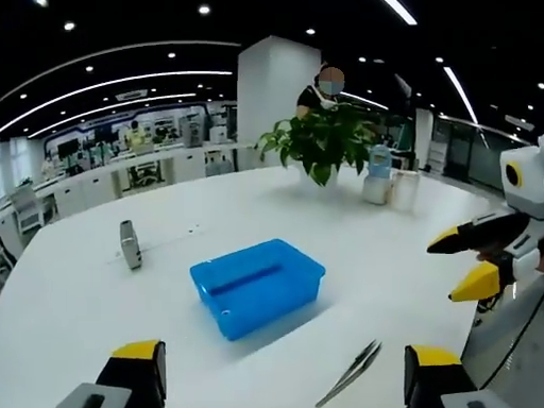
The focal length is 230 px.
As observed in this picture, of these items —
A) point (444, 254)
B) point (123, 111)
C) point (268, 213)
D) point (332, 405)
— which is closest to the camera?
point (332, 405)

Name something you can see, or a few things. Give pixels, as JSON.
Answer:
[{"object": "white table", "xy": [96, 312]}]

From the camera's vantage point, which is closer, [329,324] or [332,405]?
[332,405]

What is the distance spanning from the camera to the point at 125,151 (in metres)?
4.041

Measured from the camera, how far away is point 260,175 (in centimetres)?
110.6

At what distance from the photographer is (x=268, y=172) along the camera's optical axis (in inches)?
45.88

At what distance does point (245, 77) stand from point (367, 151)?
3174 mm

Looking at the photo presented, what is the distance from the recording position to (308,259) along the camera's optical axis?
0.330 metres

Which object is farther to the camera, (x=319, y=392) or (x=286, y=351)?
(x=286, y=351)

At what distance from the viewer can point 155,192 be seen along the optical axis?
0.893 m

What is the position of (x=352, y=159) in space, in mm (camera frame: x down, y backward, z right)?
(-143, -661, 246)

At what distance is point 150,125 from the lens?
437.3 cm

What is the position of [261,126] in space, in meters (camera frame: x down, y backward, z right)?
(-1.108, -3.084, -0.154)

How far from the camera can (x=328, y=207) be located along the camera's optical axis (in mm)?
690

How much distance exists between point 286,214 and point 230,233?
184 mm

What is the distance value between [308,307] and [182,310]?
0.192 metres

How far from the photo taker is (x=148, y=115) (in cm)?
432.3

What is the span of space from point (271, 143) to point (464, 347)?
28.72 inches
